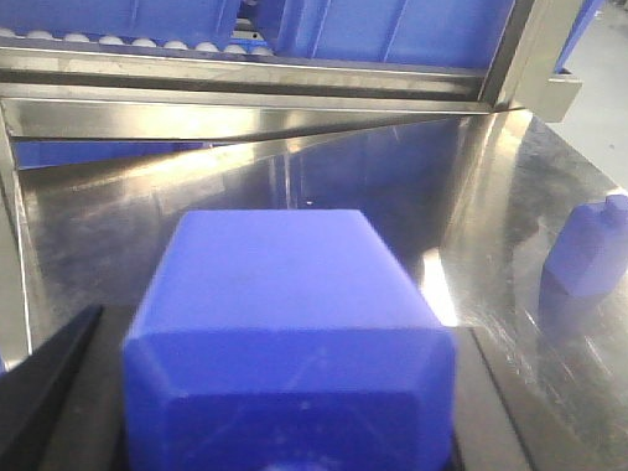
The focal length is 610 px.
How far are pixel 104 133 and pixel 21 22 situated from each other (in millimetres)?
135

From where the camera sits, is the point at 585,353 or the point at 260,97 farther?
the point at 260,97

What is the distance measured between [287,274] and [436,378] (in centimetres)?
2.8

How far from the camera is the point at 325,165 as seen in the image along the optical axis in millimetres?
640

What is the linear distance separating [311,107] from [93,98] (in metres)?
0.23

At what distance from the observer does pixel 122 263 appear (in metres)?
0.48

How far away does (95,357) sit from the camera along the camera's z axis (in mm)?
95

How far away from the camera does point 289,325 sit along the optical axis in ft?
0.26

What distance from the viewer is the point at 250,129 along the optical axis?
2.138ft

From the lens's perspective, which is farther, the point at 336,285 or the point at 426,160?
the point at 426,160

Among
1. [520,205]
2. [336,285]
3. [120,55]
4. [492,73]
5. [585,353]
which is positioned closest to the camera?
[336,285]

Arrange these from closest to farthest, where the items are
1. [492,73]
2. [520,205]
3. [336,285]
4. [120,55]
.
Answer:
1. [336,285]
2. [120,55]
3. [520,205]
4. [492,73]

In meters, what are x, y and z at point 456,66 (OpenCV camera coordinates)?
(0.180, -0.215, 0.799)

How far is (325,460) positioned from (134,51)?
0.59 meters

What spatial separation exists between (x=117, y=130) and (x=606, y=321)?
46.3cm

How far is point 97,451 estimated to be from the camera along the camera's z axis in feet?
0.26

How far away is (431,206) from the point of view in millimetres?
613

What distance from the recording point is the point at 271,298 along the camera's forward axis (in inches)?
3.38

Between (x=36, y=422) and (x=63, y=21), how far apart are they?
61.2 cm

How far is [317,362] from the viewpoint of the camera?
0.08m

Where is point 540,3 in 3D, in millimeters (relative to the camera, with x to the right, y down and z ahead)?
(246, -254, 694)

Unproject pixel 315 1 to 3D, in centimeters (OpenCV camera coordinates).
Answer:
(0.1, -25.0, 66.0)

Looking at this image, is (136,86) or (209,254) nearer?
(209,254)
